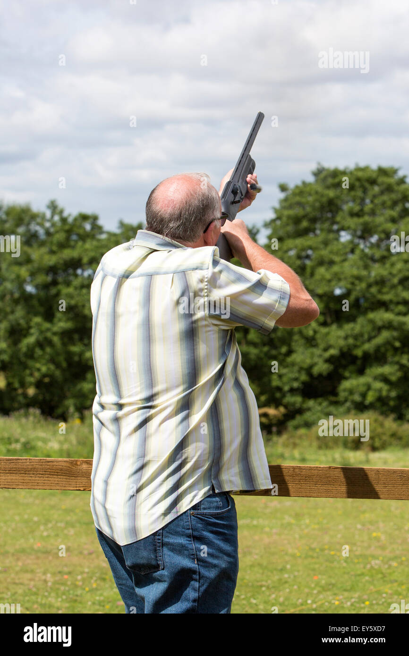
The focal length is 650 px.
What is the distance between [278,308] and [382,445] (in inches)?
949

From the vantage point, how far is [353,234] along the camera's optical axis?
29.9 meters

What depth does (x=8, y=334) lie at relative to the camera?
28.8 m

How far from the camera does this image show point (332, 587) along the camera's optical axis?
729 centimetres

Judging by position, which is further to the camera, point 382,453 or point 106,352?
point 382,453

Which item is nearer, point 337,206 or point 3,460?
point 3,460

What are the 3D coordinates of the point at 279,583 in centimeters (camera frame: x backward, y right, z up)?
(-747, 87, -296)

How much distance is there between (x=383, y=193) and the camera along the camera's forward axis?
29812 mm

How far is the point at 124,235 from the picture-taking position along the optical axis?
29.5m

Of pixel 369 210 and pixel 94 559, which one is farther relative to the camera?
pixel 369 210

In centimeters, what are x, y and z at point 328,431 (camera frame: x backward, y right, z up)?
(-2658, 513, -427)

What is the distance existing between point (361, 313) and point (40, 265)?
1456 centimetres

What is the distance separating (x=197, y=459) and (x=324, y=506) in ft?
42.6

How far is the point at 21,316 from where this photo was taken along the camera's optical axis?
28438 millimetres

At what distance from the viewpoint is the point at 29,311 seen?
28703 millimetres

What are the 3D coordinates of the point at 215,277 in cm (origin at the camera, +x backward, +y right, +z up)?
(-207, 3, 16)

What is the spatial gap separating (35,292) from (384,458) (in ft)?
54.6

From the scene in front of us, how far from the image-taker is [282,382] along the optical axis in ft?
95.9

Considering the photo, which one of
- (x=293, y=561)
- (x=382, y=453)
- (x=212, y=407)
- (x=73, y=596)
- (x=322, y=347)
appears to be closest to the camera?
(x=212, y=407)

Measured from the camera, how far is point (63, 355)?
94.1 feet

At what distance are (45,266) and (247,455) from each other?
28.0 m

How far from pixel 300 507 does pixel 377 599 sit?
7.37 m

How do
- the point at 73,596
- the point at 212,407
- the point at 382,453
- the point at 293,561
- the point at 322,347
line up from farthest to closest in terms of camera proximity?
the point at 322,347
the point at 382,453
the point at 293,561
the point at 73,596
the point at 212,407
